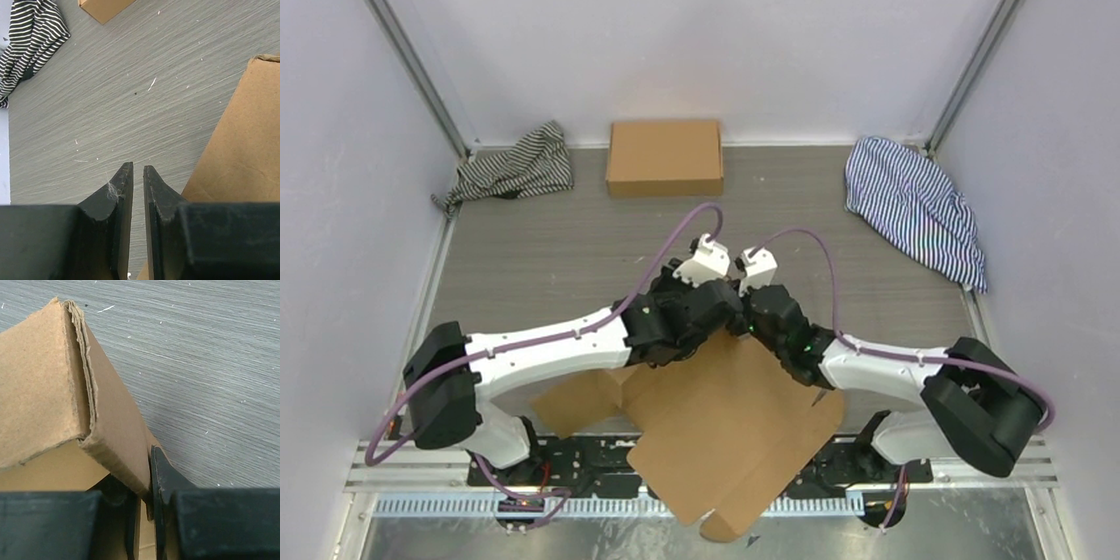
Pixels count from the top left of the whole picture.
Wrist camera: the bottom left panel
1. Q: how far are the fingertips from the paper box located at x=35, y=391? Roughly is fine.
approximately 4 in
